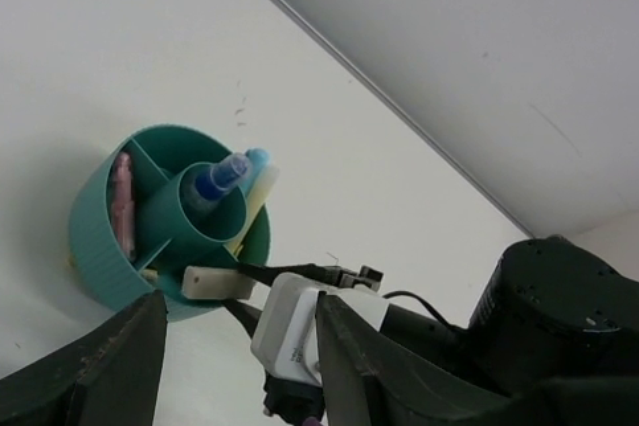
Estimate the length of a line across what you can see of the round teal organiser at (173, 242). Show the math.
Actual size ≈ 12.2 cm
Edges: (75, 204), (236, 234)
Size in the image = sqrt((236 - 75)^2 + (234 - 204)^2) = 164 px
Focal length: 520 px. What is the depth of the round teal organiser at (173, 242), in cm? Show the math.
Depth = focal length * actual size / size in the image = 520 * 12.2 / 164 = 38.7 cm
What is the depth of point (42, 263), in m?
0.405
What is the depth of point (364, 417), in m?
0.087
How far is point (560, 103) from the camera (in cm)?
84.8
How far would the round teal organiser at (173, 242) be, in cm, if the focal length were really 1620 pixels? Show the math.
Depth = focal length * actual size / size in the image = 1620 * 12.2 / 164 = 120.5 cm
